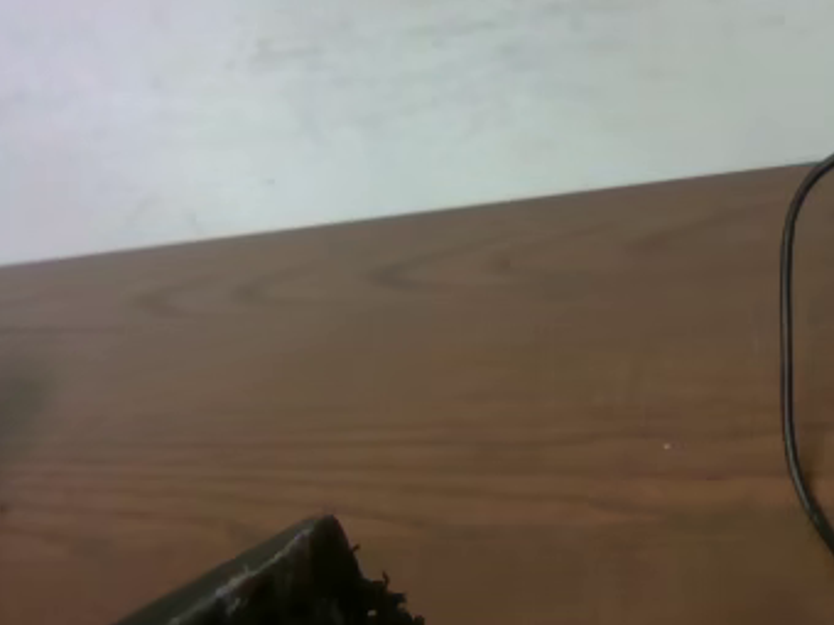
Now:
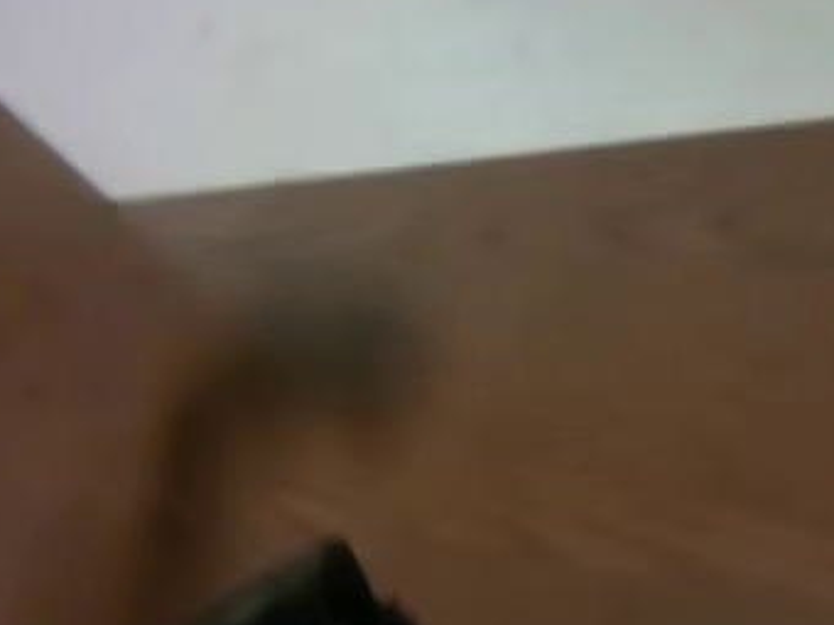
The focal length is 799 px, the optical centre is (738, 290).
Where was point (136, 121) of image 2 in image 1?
out of view
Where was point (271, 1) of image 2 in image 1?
[36, 65]
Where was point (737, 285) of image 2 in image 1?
[512, 308]
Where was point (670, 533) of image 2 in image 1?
[419, 504]
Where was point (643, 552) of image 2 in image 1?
[387, 525]
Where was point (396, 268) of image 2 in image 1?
[140, 329]
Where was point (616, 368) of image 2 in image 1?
[379, 382]
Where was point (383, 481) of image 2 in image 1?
[80, 509]
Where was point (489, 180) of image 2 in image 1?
[264, 254]
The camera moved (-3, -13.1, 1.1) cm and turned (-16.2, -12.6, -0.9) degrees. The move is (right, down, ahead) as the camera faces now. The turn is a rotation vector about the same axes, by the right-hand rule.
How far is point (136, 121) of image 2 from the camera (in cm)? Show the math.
In image 1: out of view, so can't triangulate
Depth: about 79.3 cm
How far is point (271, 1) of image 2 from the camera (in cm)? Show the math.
In image 1: (36, 65)
Lens distortion: too large to triangulate
Depth: about 63.8 cm
